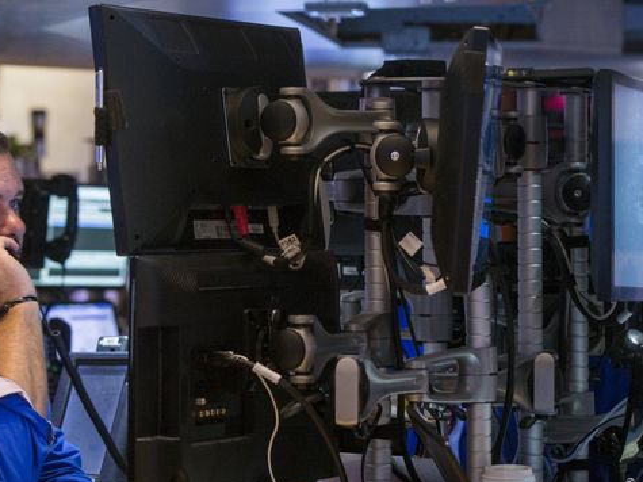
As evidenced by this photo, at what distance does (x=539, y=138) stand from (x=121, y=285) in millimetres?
3616

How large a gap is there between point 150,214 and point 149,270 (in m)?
0.10

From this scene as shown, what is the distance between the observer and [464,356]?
8.16 feet

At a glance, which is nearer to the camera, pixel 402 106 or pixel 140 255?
pixel 140 255

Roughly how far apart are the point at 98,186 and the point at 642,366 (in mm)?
3359

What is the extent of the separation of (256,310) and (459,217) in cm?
45

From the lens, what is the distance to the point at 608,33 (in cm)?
666

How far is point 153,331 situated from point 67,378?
1.28 metres

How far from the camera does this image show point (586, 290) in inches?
112

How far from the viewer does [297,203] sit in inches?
101

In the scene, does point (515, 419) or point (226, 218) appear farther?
point (515, 419)

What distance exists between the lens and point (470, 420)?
2545 mm

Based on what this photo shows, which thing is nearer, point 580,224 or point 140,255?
point 140,255

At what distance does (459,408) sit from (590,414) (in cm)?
28

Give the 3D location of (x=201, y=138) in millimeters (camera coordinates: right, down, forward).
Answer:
(-203, -172, 2397)

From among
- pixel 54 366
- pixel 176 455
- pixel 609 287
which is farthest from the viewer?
pixel 54 366

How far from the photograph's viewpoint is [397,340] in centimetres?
249

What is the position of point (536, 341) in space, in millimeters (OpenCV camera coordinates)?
(410, 192, 2669)

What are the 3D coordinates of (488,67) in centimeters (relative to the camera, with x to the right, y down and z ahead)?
(26, -27, 216)

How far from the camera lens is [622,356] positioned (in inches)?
113

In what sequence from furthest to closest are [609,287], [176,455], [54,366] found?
[54,366]
[609,287]
[176,455]

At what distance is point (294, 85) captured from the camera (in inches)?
102

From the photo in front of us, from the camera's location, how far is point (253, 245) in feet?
8.00
